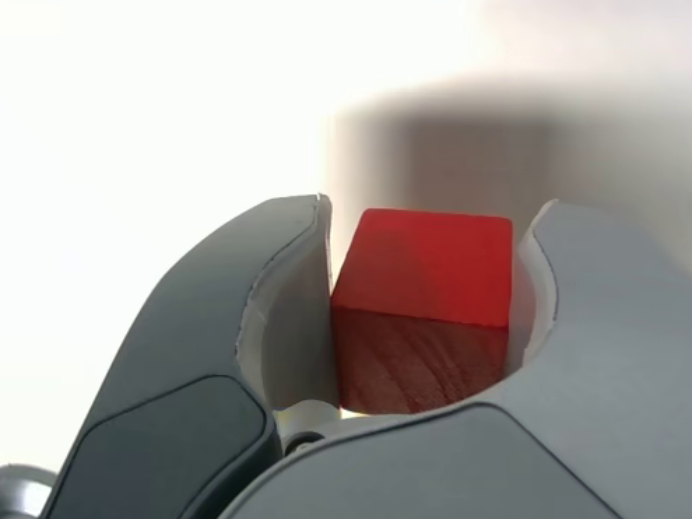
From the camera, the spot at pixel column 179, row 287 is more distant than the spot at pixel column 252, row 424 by 21 mm.
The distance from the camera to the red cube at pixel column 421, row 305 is 109 mm.
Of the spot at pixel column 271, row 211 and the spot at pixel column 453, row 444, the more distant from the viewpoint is the spot at pixel column 271, row 211.
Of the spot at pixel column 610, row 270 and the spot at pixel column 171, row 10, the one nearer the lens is the spot at pixel column 610, row 270.
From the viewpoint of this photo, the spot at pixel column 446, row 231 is 125 mm away.
